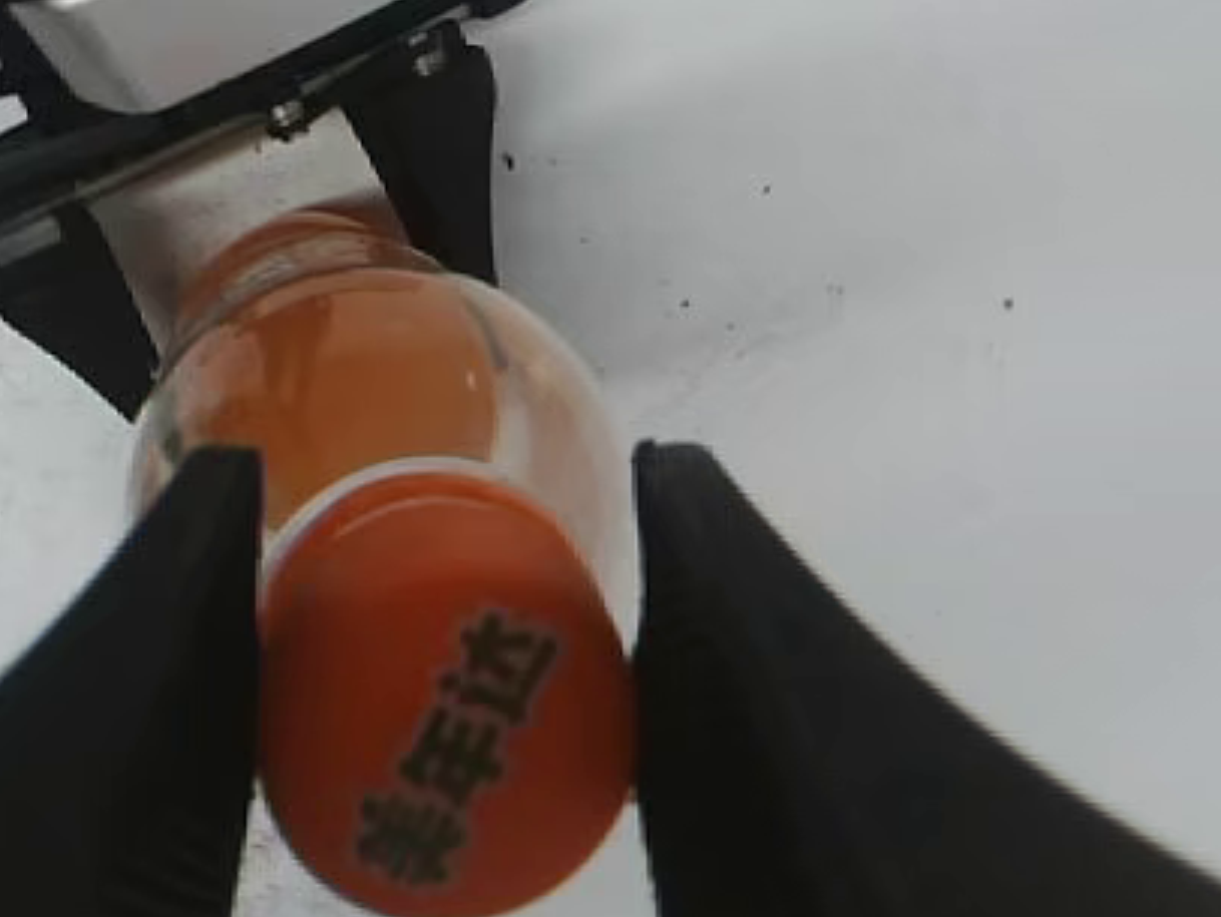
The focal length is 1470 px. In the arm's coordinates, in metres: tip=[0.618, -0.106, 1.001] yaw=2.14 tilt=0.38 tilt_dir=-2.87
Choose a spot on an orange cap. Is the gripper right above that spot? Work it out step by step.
Orange cap: at (446, 726)
Spot straight below the gripper: (453, 571)
Error right in the image ≈ -0.003 m
Error up in the image ≈ -0.008 m
Image right, in the arm's axes = (cos(yaw), sin(yaw)) = (cos(2.14), sin(2.14)) = (-0.539, 0.842)
Image up, in the arm's axes = (-sin(yaw), cos(yaw)) = (-0.842, -0.539)
Move = error right × image right + error up × image up = -0.003 × (-0.539, 0.842) + (-0.008) × (-0.842, -0.539) = (0.008, 0.002) m
New position = tip + move = (0.618, -0.106) + (0.008, 0.002) = (0.626, -0.104) m
Length of the move = √(0.008² + 0.002²) = 0.008 m
Lined up (within 0.02 m)? 0.008 < 0.02, so yes
